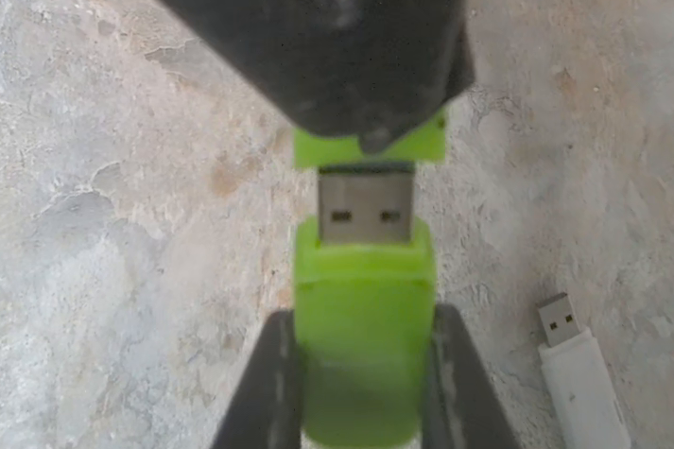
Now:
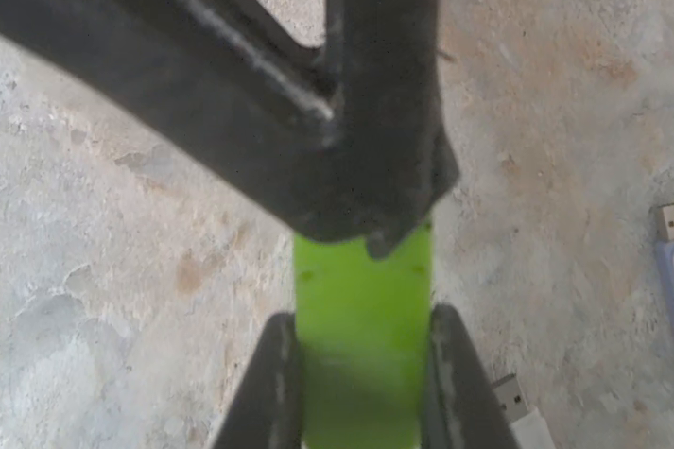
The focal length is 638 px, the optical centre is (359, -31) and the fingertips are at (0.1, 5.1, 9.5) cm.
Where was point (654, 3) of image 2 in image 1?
out of view
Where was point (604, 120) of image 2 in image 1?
[665, 36]
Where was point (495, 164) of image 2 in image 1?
[549, 76]
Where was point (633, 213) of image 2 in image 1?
out of view
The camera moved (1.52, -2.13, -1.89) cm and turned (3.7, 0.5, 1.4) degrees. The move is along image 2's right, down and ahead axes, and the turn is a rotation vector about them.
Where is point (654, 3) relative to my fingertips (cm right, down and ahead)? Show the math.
Match in image 1: out of view, so can't triangulate
Estimated depth ≈ 27.8 cm
Right of the camera = (x − centre x) × depth ÷ focal length = (654 − 359) × 27.8 ÷ 638 = 12.9 cm
Down from the camera = (y − centre y) × depth ÷ focal length = (3 − (-31)) × 27.8 ÷ 638 = 1.5 cm
Offset = (right, down, depth) − fingertips = (12.9, 1.5, 27.8) − (0.1, 5.1, 9.5) = (12.8, -3.6, 18.3) cm
Between the fingers? no
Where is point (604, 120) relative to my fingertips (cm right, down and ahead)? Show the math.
Match in image 1: (665, 36)
Lens distortion: small
Without the rotation = (665, 36) rotated by (-3.7, -0.5, -1.4) degrees = (663, 70)
Shift in x = 663 − 604 = 59 px
Pixels from centre = 663 − 359 = 304 px
Depth = (focal length × move right − pixels from centre × move ahead) ÷ shift = (638 × 1.52 − 304 × (-1.89)) ÷ 59 = (969.76 − (-574.56)) ÷ 59 = 1544.32 ÷ 59 = 26.2 cm
Right of the camera ≈ 10.1 cm
Down from the camera ≈ 5.7 cm
Offset = (right, down, depth) − fingertips = (10.1, 5.7, 26.2) − (0.1, 5.1, 9.5) = (10.0, 0.6, 16.7) cm
Between the fingers? no
